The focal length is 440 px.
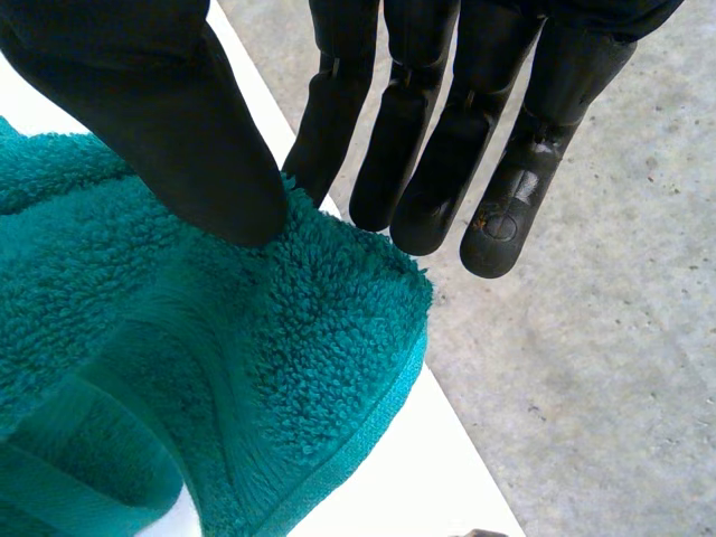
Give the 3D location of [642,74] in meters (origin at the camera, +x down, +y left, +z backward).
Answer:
(-0.245, -0.371, -0.561)

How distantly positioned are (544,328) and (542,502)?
9.78 inches

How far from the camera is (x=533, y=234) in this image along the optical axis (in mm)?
621

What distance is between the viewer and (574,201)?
23.52 inches

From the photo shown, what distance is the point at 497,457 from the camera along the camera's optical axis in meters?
0.645

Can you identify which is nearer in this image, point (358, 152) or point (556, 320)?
point (556, 320)

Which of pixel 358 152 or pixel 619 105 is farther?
pixel 358 152

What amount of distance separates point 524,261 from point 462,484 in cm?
31.1

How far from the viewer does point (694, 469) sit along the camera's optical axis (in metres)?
0.541

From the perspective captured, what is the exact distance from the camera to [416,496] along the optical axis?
1.484ft

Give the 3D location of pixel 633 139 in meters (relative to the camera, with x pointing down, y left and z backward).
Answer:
(-0.163, -0.362, -0.566)

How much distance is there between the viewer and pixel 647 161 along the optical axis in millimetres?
560

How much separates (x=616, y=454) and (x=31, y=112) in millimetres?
740

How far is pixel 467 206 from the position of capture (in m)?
0.661

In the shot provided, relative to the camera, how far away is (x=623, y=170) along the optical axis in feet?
1.874

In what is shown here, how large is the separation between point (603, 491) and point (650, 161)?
43.9cm

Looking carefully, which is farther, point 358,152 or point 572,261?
point 358,152

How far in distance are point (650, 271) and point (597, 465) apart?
0.883 feet

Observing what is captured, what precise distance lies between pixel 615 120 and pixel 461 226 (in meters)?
0.243

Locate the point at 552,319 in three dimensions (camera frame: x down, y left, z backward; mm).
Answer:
(76, -275, -611)

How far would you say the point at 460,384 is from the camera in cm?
66.8
